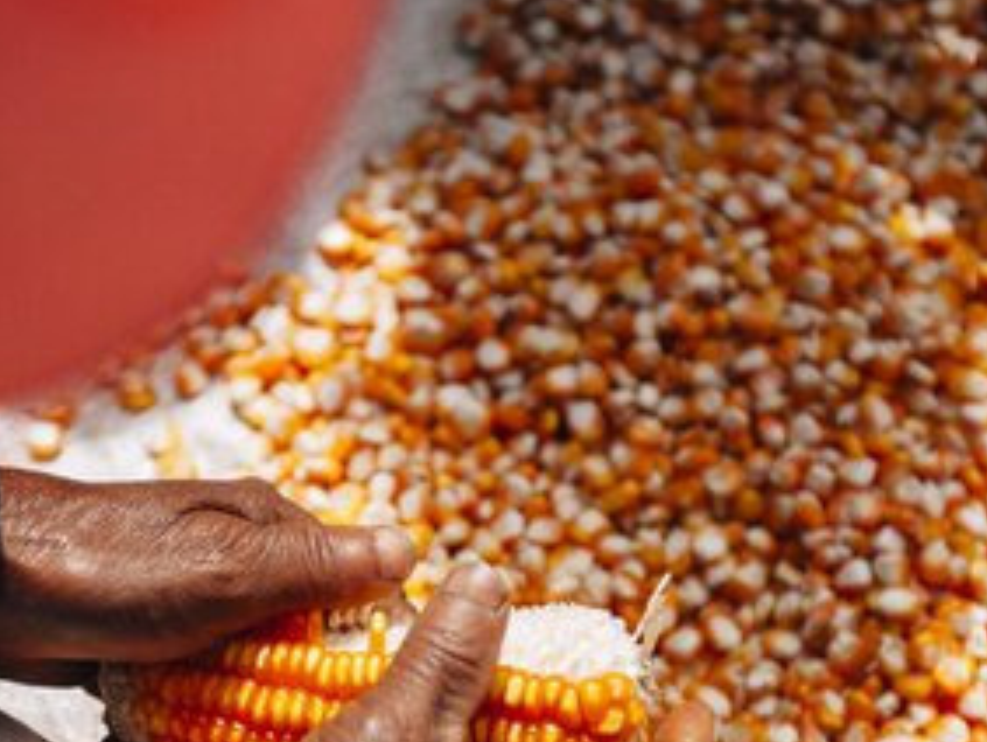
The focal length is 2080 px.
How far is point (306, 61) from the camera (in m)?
0.328
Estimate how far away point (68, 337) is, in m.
0.323
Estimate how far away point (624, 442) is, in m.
0.846
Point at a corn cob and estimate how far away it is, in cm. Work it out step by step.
Pixel: (348, 652)
Edges: (103, 694), (642, 687)
Size in the image = sqrt((642 - 103)^2 + (694 - 687)^2) = 539 px
Physical size ≈ 16.0 cm
Depth = focal length * physical size / size in the image = 2080 * 16.0 / 539 = 61.7 cm
